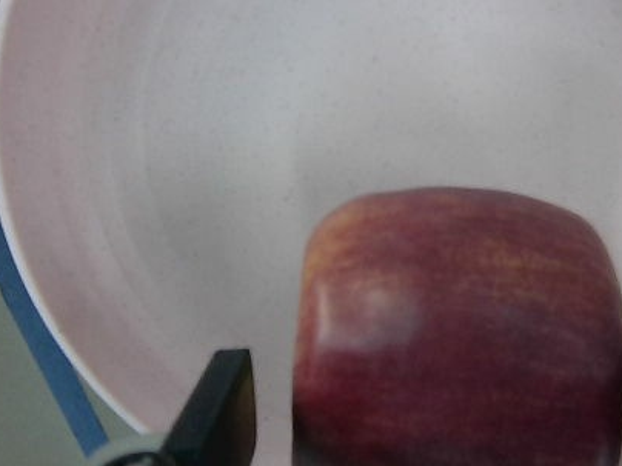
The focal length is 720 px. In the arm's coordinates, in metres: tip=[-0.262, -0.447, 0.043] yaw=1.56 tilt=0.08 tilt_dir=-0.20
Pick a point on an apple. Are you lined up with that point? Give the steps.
Apple: pixel (461, 399)
Going straight down, the gripper lands at: (461, 367)
Offset right in the image ≈ -0.001 m
Offset up in the image ≈ 0.013 m (as if seen from straight overhead; perspective puts the point's pixel below the landing spot)
Image right, in the arm's axes = (cos(yaw), sin(yaw)) = (cos(1.56), sin(1.56)) = (0.011, 1.000)
Image up, in the arm's axes = (-sin(yaw), cos(yaw)) = (-1.000, 0.011)
Move = offset right * image right + offset up * image up = -0.001 * (0.011, 1.000) + 0.013 * (-1.000, 0.011) = (-0.013, -0.001) m
New position = tip + move = (-0.262, -0.447) + (-0.013, -0.001) = (-0.275, -0.448) m
Distance to move = sqrt((-0.013)^2 + (-0.001)^2) = 0.013 m
Lined up (within 0.02 m)? 0.013 < 0.02, so yes
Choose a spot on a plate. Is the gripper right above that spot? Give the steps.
Plate: pixel (265, 25)
Going straight down, the gripper lands at: (461, 367)
Offset right in the image ≈ -0.047 m
Offset up in the image ≈ 0.072 m
Image right, in the arm's axes = (cos(yaw), sin(yaw)) = (cos(1.56), sin(1.56)) = (0.011, 1.000)
Image up, in the arm's axes = (-sin(yaw), cos(yaw)) = (-1.000, 0.011)
Move = offset right * image right + offset up * image up = -0.047 * (0.011, 1.000) + 0.072 * (-1.000, 0.011) = (-0.073, -0.046) m
New position = tip + move = (-0.262, -0.447) + (-0.073, -0.046) = (-0.335, -0.493) m
Distance to move = sqrt((-0.073)^2 + (-0.046)^2) = 0.086 m
Lined up (within 0.02 m)? 0.086 >= 0.02, so no
